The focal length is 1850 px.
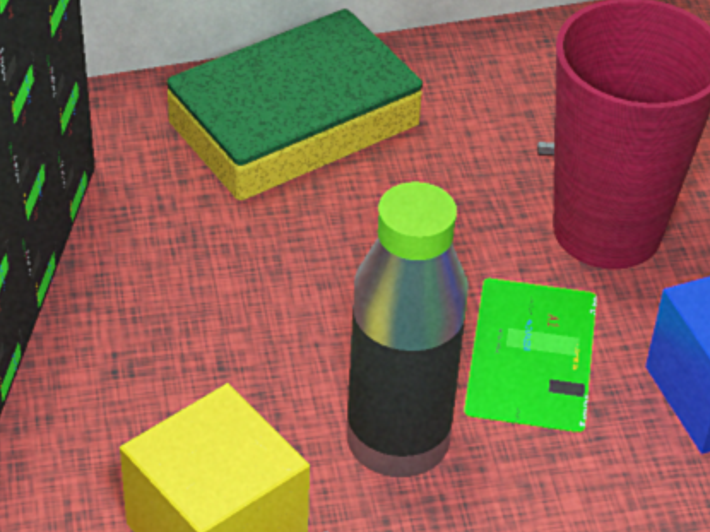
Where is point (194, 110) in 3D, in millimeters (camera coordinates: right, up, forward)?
(-80, 78, 920)

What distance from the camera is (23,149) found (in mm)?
793

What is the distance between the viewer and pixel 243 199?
91.7 centimetres

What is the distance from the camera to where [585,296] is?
881 mm

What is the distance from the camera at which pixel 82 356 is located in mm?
845

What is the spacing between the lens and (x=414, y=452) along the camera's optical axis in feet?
2.599

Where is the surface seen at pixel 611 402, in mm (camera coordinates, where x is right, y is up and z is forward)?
(116, -62, 838)

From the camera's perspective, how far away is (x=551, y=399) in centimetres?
83.7

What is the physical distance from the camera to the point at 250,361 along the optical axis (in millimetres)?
847

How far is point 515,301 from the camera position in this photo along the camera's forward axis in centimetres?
87.7

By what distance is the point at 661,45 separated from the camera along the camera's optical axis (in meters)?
0.867

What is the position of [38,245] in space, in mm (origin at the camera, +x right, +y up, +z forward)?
(-145, 9, 842)
